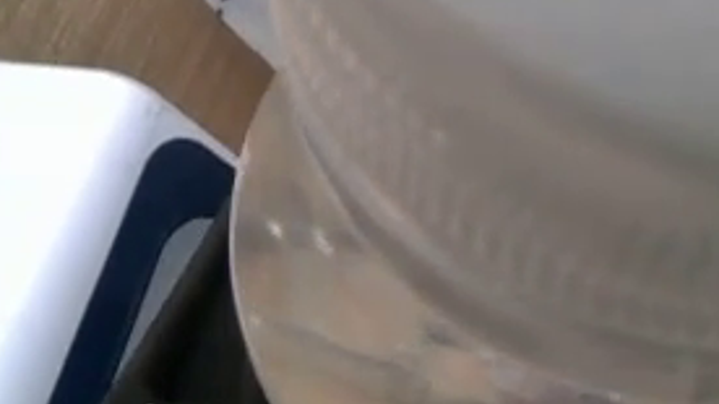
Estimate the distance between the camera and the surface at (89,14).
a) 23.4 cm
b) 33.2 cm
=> a
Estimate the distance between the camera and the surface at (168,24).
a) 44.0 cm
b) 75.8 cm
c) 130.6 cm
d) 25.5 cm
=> d
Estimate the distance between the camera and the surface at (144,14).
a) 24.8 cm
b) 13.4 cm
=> a
